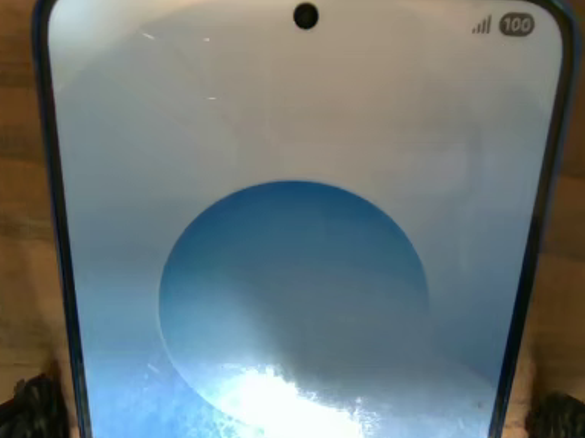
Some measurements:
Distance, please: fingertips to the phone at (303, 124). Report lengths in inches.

Close to 2.2 inches.

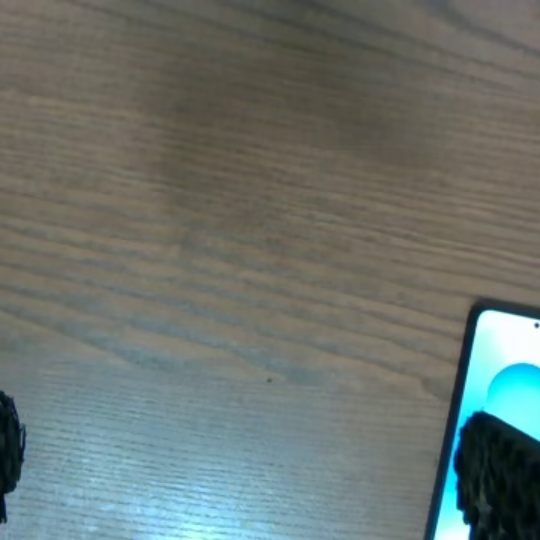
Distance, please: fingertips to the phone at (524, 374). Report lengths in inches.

Close to 9.8 inches.

